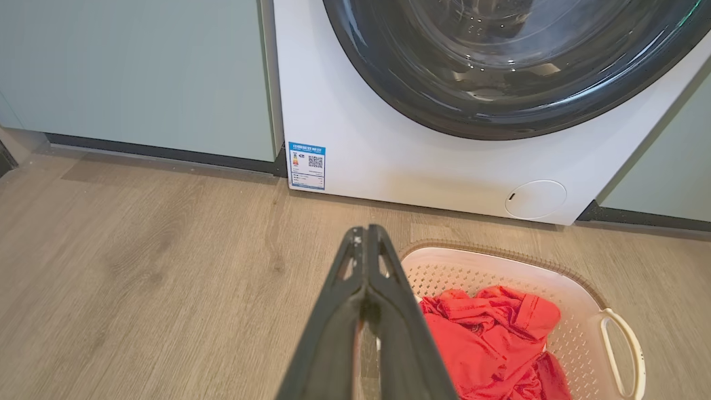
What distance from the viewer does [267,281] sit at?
57.7 centimetres

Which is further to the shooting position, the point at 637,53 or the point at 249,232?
the point at 249,232

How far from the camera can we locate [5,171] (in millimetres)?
713

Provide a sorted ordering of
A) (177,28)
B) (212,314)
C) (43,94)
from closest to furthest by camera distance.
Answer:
(177,28)
(212,314)
(43,94)

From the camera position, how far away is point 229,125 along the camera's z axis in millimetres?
605

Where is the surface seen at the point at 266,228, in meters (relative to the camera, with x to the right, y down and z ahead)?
(-0.171, 0.056, 0.655)

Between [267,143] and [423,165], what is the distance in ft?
0.956

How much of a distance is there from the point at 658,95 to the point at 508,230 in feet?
1.152

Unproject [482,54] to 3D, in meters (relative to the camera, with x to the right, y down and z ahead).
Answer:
(0.179, -0.205, 0.452)

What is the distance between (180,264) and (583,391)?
637 mm

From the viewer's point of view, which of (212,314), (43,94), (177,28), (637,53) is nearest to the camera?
(637,53)

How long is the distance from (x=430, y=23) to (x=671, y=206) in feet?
2.084

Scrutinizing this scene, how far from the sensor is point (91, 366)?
1.536ft

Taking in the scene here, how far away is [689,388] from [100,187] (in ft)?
3.763

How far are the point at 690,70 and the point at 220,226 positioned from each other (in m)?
0.802

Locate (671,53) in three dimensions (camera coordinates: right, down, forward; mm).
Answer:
(392, -183, 371)

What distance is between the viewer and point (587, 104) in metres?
0.434

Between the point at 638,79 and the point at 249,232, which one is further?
the point at 249,232

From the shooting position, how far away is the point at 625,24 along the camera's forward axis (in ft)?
1.224

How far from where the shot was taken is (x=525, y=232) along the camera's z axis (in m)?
0.695

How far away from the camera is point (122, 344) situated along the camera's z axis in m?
0.492

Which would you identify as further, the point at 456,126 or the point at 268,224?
the point at 268,224

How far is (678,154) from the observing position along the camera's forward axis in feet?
1.759
